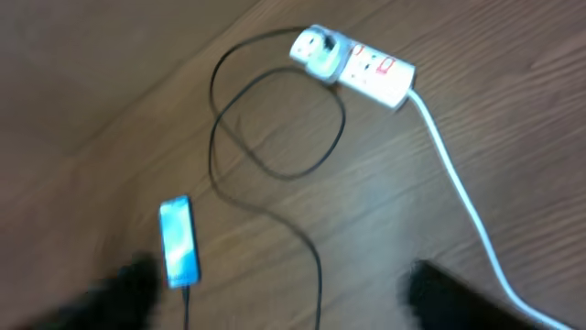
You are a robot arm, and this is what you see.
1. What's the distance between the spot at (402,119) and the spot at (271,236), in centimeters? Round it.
Just about 28 cm.
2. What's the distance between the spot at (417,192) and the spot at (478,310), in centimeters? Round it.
Just about 38 cm.
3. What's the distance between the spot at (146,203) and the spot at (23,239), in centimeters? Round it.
Just about 44 cm.
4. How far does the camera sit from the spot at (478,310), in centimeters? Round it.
Estimated at 6 cm.
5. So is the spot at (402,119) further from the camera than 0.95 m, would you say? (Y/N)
N
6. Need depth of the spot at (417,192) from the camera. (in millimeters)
Approximately 414 mm.
